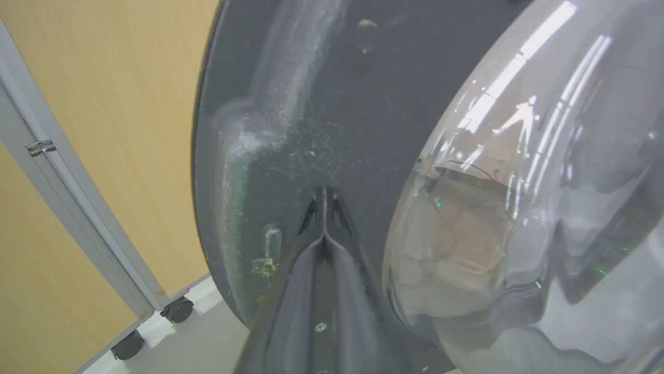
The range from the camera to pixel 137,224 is 461 millimetres.
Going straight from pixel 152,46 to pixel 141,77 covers 50 millimetres.
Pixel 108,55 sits 356 millimetres from the camera.
